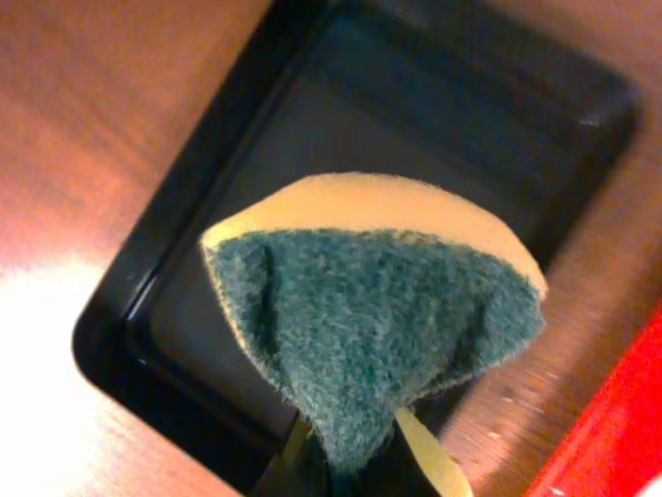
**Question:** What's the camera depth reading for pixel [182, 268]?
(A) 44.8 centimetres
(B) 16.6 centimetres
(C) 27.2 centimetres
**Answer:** (C)

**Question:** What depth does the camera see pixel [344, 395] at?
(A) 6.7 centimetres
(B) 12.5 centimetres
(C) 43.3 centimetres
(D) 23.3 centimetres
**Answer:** (A)

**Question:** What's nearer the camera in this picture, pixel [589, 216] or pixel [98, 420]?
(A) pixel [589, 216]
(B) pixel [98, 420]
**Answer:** (A)

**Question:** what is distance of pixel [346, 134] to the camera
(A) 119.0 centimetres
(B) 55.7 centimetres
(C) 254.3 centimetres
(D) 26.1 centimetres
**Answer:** (D)

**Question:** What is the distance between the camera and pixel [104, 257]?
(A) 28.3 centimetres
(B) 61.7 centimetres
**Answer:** (A)

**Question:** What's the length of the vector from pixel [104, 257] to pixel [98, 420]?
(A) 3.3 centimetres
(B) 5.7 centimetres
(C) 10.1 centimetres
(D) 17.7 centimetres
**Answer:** (C)

